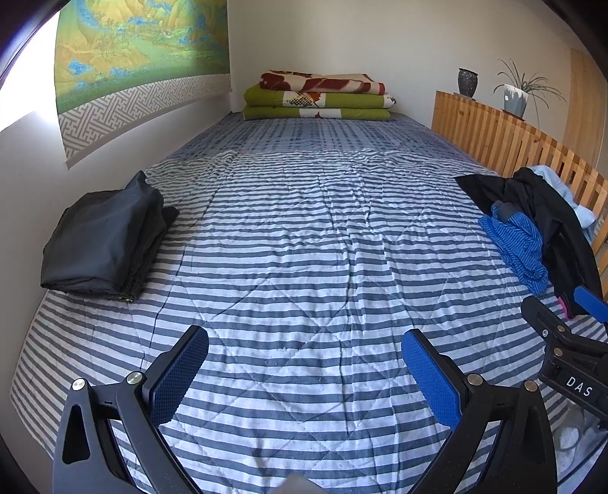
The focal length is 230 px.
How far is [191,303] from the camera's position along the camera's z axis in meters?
0.34

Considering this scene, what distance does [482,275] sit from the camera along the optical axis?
35.0 centimetres

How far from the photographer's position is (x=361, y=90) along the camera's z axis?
4.567ft

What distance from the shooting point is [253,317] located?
0.32 metres

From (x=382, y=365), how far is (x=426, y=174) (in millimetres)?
682

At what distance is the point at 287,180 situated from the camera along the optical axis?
2.133ft

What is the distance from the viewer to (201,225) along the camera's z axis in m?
0.50

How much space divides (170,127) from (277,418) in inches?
56.49

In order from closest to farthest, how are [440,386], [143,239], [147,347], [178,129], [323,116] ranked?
[440,386]
[147,347]
[143,239]
[178,129]
[323,116]

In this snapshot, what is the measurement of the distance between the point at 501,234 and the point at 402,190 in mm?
300

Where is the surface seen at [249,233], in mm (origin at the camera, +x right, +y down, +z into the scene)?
(-114, -44, 468)

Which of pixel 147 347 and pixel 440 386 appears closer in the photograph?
pixel 440 386

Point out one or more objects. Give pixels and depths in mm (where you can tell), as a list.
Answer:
- long bed (304,236): 453 mm
- big landscape scroll (141,57)
- neatly folded dark garment (103,243)

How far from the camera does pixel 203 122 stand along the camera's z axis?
1410mm

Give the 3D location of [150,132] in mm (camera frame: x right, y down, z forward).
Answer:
(-782, -624, 864)

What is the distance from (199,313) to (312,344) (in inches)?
7.03

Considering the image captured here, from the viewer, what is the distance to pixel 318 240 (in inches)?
17.45

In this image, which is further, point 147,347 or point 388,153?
point 388,153
